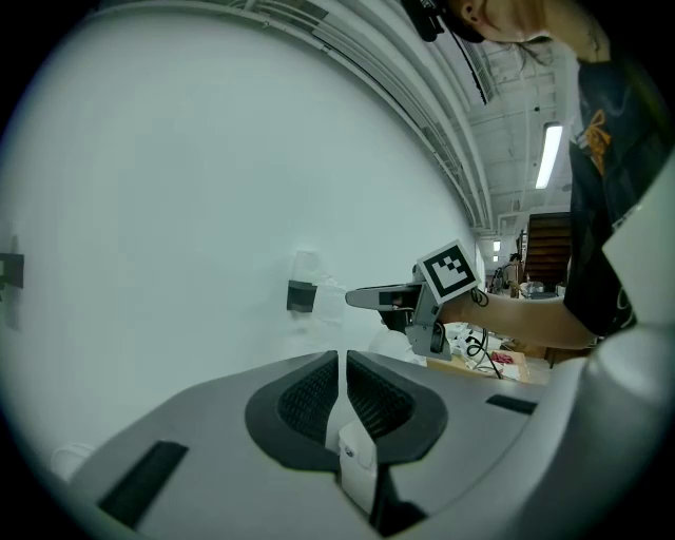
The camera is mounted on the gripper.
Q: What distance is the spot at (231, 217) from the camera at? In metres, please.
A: approx. 0.389 m
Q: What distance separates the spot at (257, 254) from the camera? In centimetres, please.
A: approx. 44.1 cm
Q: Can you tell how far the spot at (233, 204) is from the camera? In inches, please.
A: approx. 15.3 in
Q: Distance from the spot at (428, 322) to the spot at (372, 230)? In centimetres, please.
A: approx. 63.6 cm
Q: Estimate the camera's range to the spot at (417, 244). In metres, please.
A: approx. 1.073 m
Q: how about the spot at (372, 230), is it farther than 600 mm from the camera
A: yes
